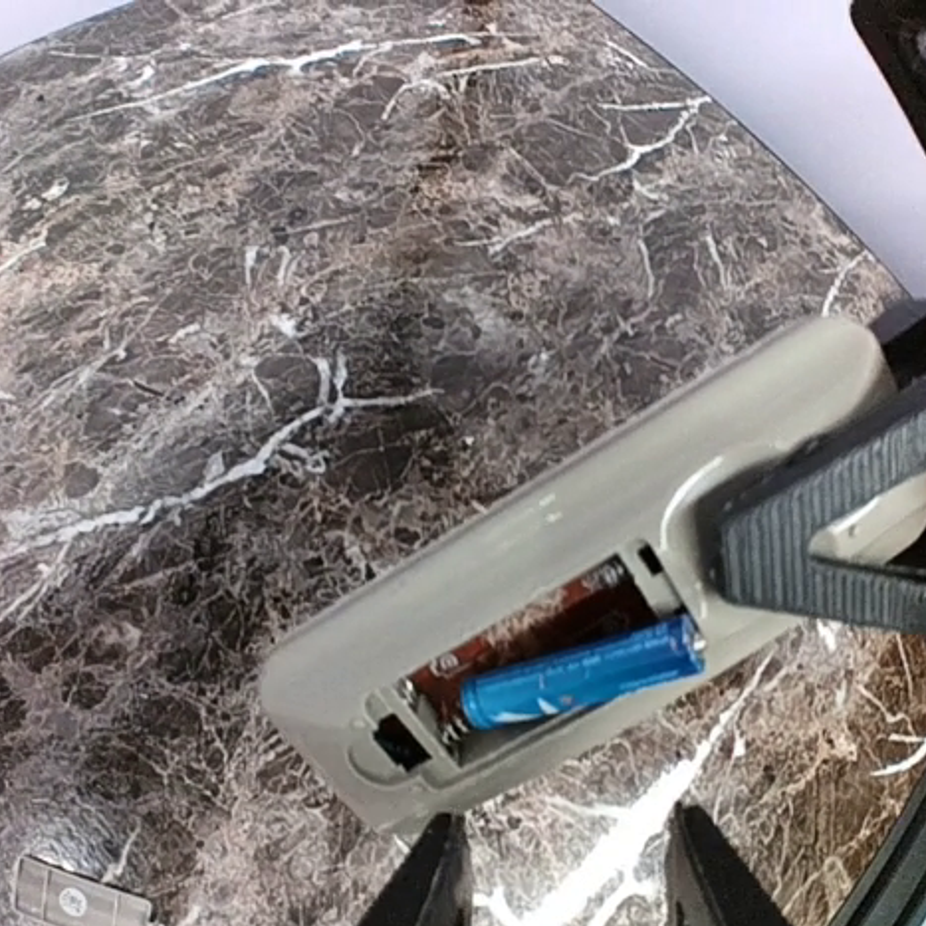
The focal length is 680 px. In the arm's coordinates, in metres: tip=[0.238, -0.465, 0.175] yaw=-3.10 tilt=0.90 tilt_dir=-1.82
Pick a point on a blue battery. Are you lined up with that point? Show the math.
Blue battery: at (591, 675)
Spot straight below the gripper: (421, 796)
Gap right in the picture ≈ 0.005 m
Gap up in the picture ≈ 0.027 m
Picture right, in the arm's axes = (cos(yaw), sin(yaw)) = (cos(-3.10), sin(-3.10)) = (-0.999, -0.042)
Picture up, in the arm's axes = (-sin(yaw), cos(yaw)) = (0.042, -0.999)
Move = gap right × picture right + gap up × picture up = 0.005 × (-0.999, -0.042) + 0.027 × (0.042, -0.999) = (-0.004, -0.027) m
Target = tip + move = (0.238, -0.465) + (-0.004, -0.027) = (0.234, -0.492) m
Distance to move = √((-0.004)² + (-0.027)²) = 0.027 m
Lined up (within 0.02 m)? 0.027 ≥ 0.02, so no
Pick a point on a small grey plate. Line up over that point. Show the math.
Small grey plate: at (92, 911)
Spot straight below the gripper: (421, 796)
Gap right in the picture ≈ -0.125 m
Gap up in the picture ≈ -0.058 m
Picture right, in the arm's axes = (cos(yaw), sin(yaw)) = (cos(-3.10), sin(-3.10)) = (-0.999, -0.042)
Picture up, in the arm's axes = (-sin(yaw), cos(yaw)) = (0.042, -0.999)
Move = gap right × picture right + gap up × picture up = -0.125 × (-0.999, -0.042) + (-0.058) × (0.042, -0.999) = (0.122, 0.063) m
Target = tip + move = (0.238, -0.465) + (0.122, 0.063) = (0.360, -0.402) m
Distance to move = √(0.122² + 0.063²) = 0.137 m
Lined up already (within 0.02 m)? 0.137 ≥ 0.02, so no
